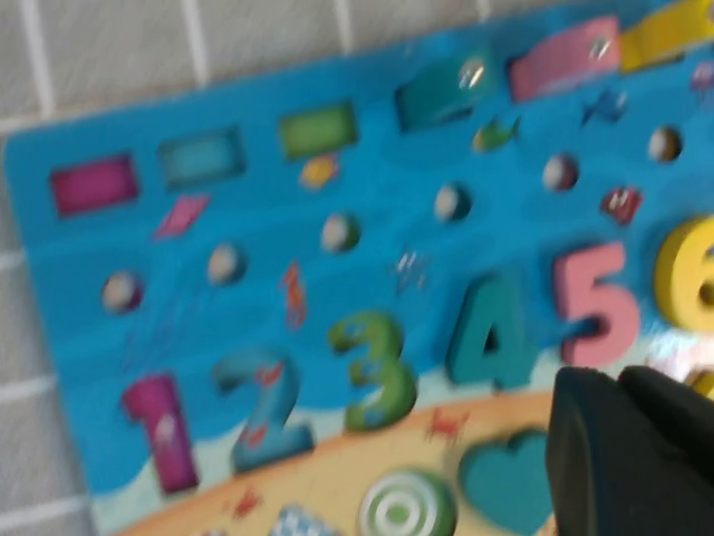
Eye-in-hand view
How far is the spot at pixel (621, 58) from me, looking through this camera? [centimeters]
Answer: 22.8
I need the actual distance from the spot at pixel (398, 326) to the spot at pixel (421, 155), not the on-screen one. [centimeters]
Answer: 5.7
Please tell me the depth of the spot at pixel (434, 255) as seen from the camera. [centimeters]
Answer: 22.8
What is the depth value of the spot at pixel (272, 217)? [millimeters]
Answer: 215
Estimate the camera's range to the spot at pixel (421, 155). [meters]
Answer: 0.222
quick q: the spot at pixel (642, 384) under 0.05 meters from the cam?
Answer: Nope.
